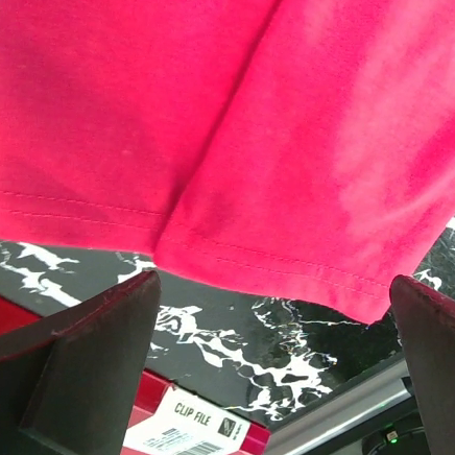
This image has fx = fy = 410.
[INFO] the white label at 189,432 left-right relation to gripper: Left
[INFO] depth of the white label at 189,432: 0.25 m
